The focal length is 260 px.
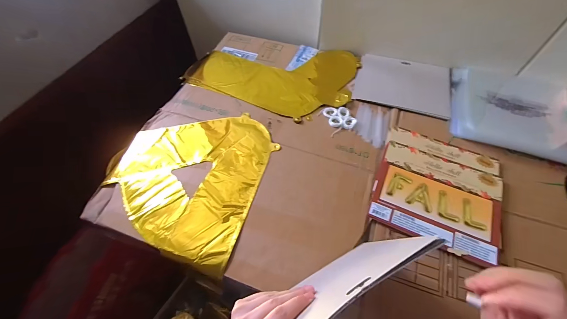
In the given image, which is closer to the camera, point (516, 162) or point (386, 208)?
point (386, 208)

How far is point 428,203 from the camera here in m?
0.437

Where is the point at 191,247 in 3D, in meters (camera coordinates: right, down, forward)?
(-0.146, 0.139, 0.411)

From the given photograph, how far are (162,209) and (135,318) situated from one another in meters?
0.814

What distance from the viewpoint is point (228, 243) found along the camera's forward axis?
1.363 feet

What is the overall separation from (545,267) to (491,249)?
7.6 centimetres

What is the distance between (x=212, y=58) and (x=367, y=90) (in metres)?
0.418

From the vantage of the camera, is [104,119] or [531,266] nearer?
[531,266]

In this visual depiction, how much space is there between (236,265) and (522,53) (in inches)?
28.58

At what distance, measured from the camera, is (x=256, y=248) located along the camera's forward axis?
408 mm

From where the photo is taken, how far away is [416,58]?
0.647m

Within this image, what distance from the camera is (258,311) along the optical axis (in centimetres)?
26.3

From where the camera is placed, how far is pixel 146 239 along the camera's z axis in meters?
0.435

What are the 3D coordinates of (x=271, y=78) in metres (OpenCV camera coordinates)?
(-0.030, -0.198, 0.635)

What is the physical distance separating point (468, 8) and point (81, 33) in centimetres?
114.5

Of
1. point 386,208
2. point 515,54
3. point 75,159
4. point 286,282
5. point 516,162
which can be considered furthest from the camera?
point 75,159

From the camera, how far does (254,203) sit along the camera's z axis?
453 millimetres

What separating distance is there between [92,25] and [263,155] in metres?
0.893

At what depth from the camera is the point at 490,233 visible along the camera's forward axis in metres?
0.410

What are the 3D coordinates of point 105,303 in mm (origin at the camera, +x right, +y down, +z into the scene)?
(-571, 464, 834)

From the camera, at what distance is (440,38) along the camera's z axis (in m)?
0.607

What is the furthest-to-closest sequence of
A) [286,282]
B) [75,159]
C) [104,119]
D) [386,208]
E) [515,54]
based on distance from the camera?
[104,119] → [75,159] → [515,54] → [386,208] → [286,282]

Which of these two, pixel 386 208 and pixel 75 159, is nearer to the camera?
pixel 386 208
